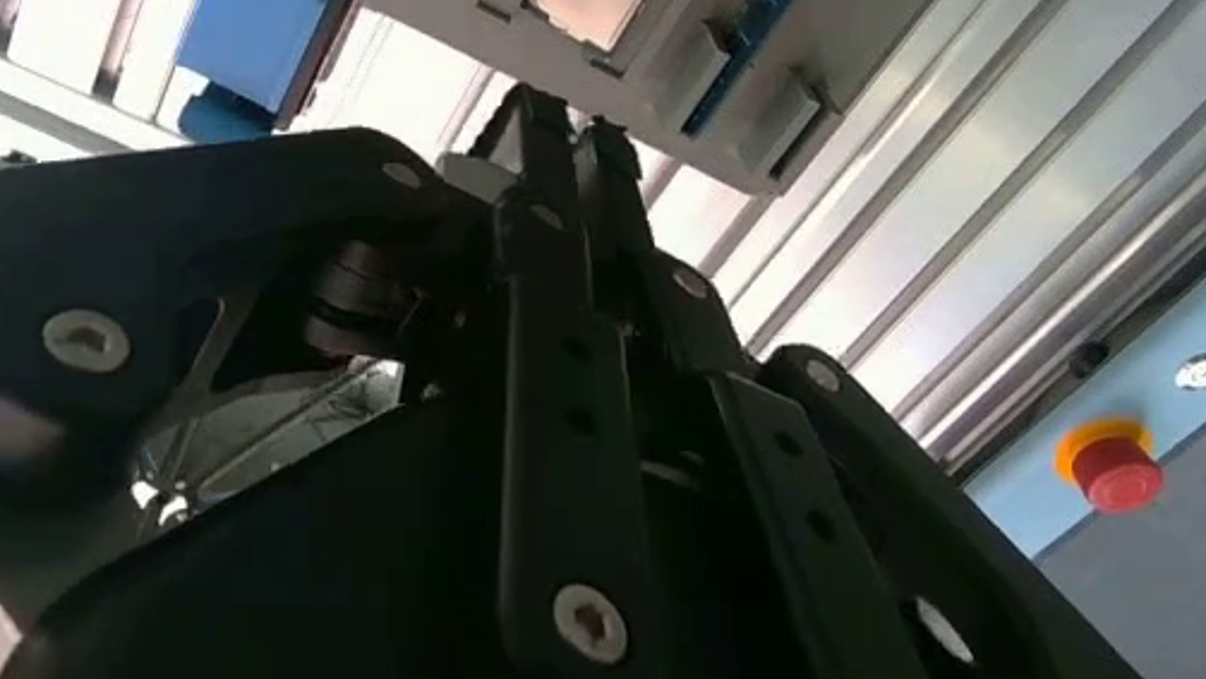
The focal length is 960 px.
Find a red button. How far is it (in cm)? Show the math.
Location: (1116, 473)
Edge pixels: (1090, 499), (1143, 451)
Size in the image = √((1143 − 1090)² + (499 − 451)²) = 72 px
Real size ≈ 2.7 cm
Depth = focal length × real size / size in the image = 960 × 2.7 / 72 = 36.0 cm
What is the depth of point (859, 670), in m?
0.072
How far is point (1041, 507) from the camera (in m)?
0.403
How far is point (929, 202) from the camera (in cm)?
36.7
